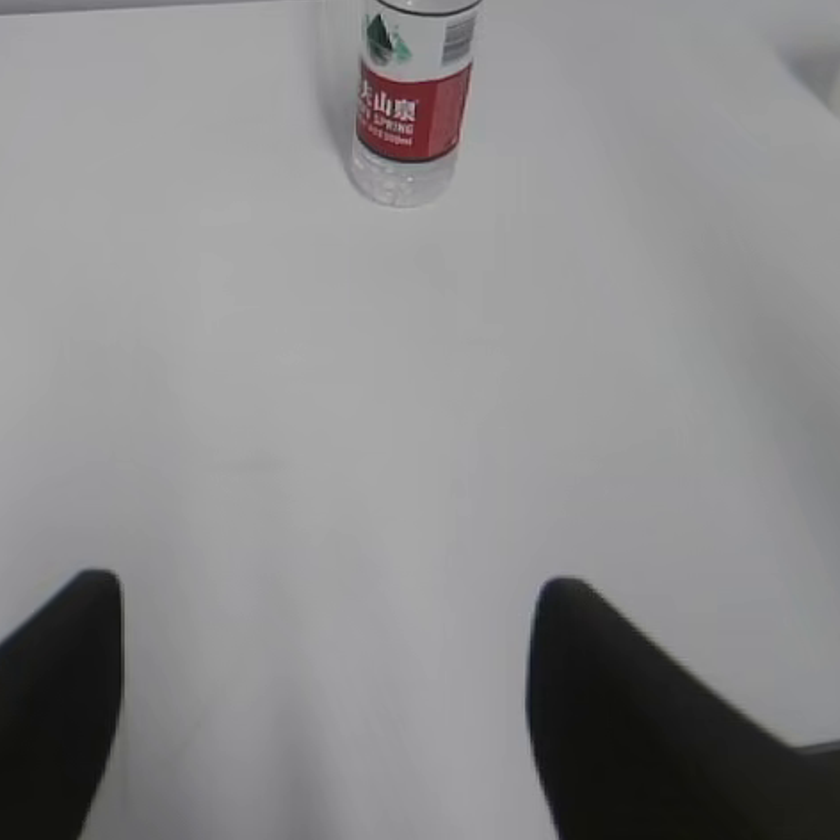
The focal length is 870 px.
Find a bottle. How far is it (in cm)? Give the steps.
Pixel: (419, 29)
Opposite edges: (357, 89), (465, 98)
Apparent size = √((465 - 357)² + (98 - 89)²) = 108 px
Physical size ≈ 5.8 cm
Distance = focal length · physical size / apparent size = 870 · 5.8 / 108 = 46.7 cm
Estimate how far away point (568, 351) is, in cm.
44.3
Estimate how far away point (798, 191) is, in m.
0.522
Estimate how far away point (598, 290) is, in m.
0.470
